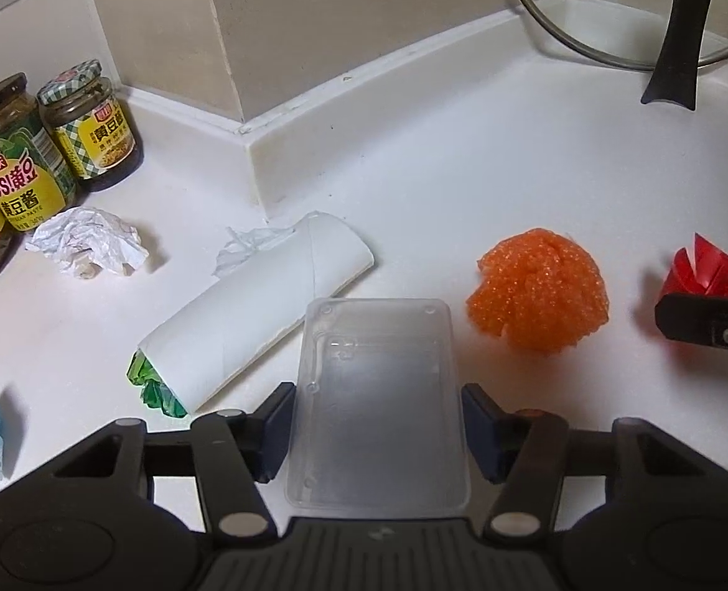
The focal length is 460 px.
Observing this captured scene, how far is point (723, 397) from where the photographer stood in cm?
15.6

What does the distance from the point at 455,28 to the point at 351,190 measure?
0.183 m

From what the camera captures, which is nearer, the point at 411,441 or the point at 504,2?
the point at 411,441

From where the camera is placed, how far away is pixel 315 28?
0.798 ft

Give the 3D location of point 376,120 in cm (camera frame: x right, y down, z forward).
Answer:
(0.8, -11.9, 30.1)

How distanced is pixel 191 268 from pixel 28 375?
0.122 m

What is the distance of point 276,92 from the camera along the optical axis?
0.248 meters

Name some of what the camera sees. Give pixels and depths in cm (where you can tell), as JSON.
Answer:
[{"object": "crumpled white paper", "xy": [84, 247], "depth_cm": 24.2}, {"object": "orange mesh ball", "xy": [542, 291]}, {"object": "clear plastic box", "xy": [377, 384]}]

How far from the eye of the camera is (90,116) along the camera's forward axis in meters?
0.298

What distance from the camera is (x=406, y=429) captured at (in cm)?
13.9

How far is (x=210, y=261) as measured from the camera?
0.850 feet

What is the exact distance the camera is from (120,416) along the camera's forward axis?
194mm

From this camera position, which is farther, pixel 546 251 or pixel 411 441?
pixel 546 251

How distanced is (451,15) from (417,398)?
32.0 centimetres

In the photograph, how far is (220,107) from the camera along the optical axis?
0.824 feet

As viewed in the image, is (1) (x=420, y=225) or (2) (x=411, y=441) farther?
(1) (x=420, y=225)

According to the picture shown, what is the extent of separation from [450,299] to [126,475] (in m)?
0.170

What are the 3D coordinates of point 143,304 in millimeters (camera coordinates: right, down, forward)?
(-125, 6, 242)
